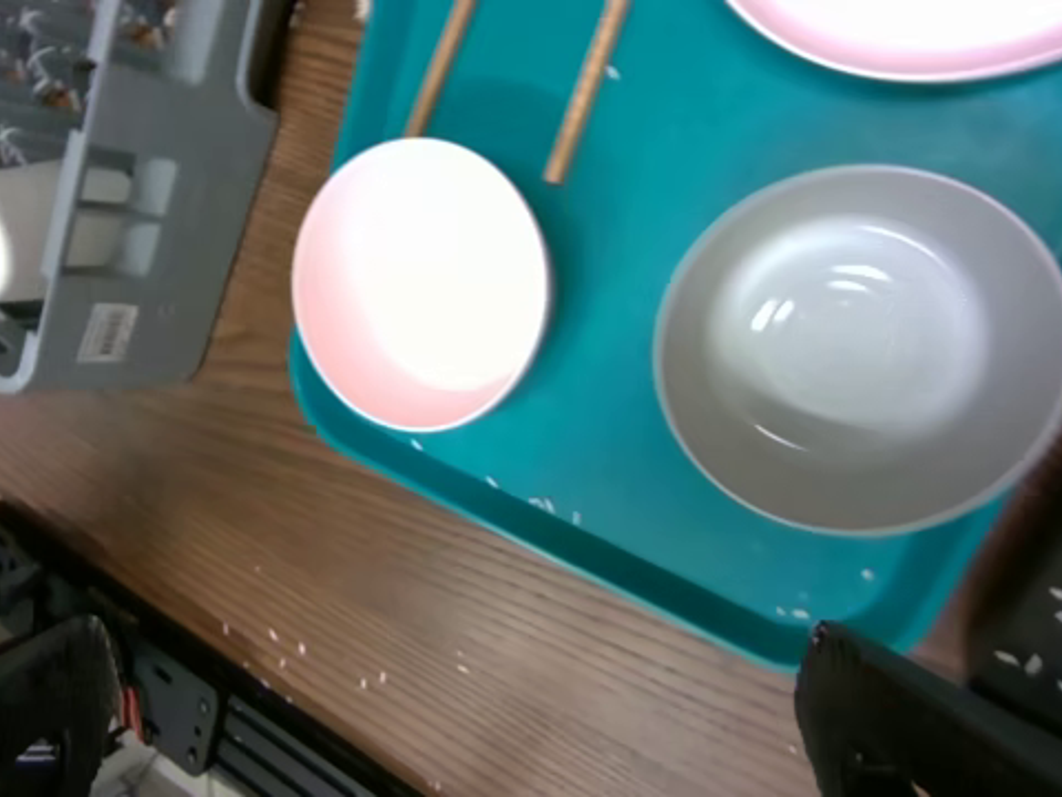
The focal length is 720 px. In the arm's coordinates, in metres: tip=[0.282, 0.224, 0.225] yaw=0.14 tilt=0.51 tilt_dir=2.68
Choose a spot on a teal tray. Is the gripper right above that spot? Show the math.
Teal tray: pixel (720, 118)
Where the gripper would land: (665, 425)
Offset right in the picture ≈ 0.008 m
Offset up in the picture ≈ 0.114 m
Picture right, in the arm's axes = (cos(yaw), sin(yaw)) = (cos(0.14), sin(0.14)) = (0.990, 0.140)
Picture up, in the arm's axes = (-sin(yaw), cos(yaw)) = (-0.140, 0.990)
Move = offset right × picture right + offset up × picture up = 0.008 × (0.990, 0.140) + 0.114 × (-0.140, 0.990) = (-0.008, 0.114) m
Goal = tip + move = (0.282, 0.224) + (-0.008, 0.114) = (0.274, 0.338) m
Length of the move = √((-0.008)² + 0.114²) = 0.114 m
Lined up (within 0.02 m)? 0.114 ≥ 0.02, so no
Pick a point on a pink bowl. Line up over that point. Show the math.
Pink bowl: pixel (421, 280)
Where the gripper would land: (665, 425)
Offset right in the picture ≈ -0.114 m
Offset up in the picture ≈ 0.051 m
Picture right, in the arm's axes = (cos(yaw), sin(yaw)) = (cos(0.14), sin(0.14)) = (0.990, 0.140)
Picture up, in the arm's axes = (-sin(yaw), cos(yaw)) = (-0.140, 0.990)
Move = offset right × picture right + offset up × picture up = -0.114 × (0.990, 0.140) + 0.051 × (-0.140, 0.990) = (-0.120, 0.035) m
Goal = tip + move = (0.282, 0.224) + (-0.120, 0.035) = (0.162, 0.259) m
Length of the move = √((-0.120)² + 0.035²) = 0.125 m
Lined up already (within 0.02 m)? 0.125 ≥ 0.02, so no
